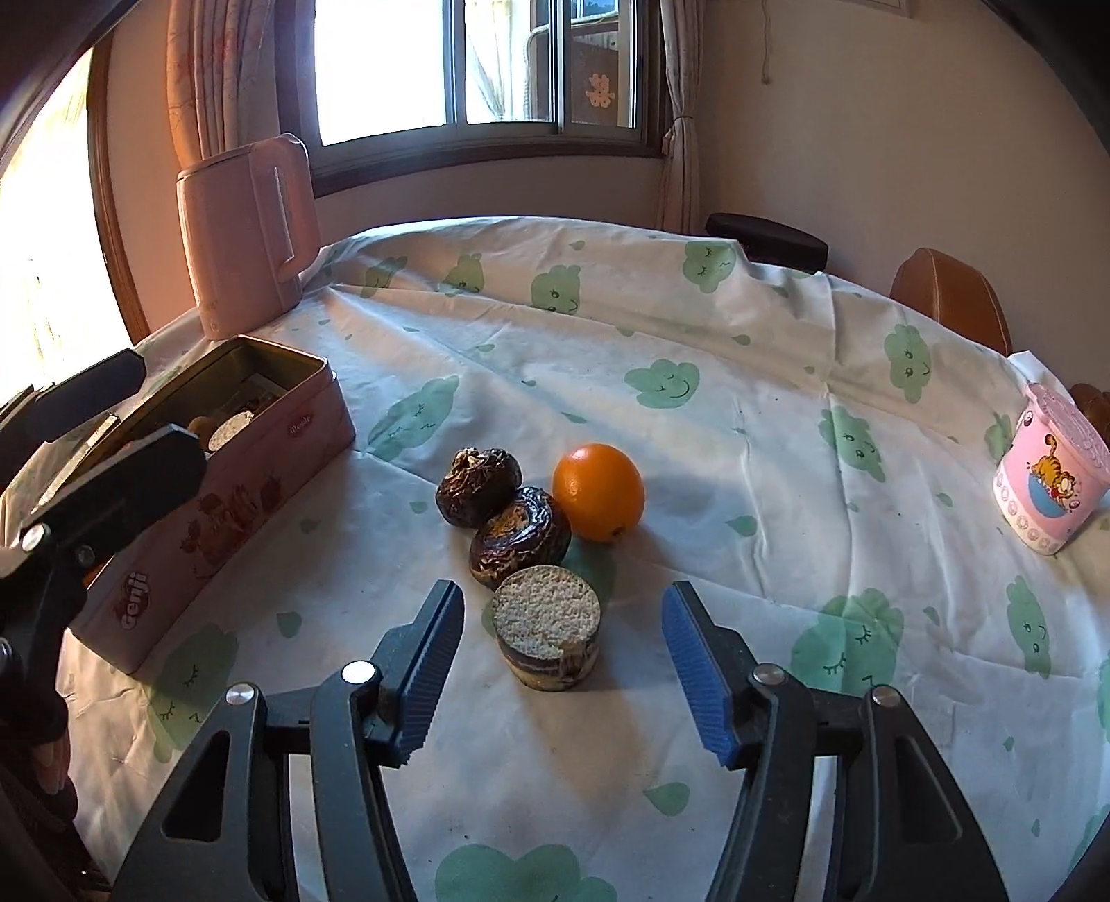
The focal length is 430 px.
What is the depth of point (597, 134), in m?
1.449
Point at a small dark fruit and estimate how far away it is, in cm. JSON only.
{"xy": [479, 483], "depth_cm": 15.6}
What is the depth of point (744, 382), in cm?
25.7
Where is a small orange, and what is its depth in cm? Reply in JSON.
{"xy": [595, 483], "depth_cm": 15.7}
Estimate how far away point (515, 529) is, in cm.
14.6
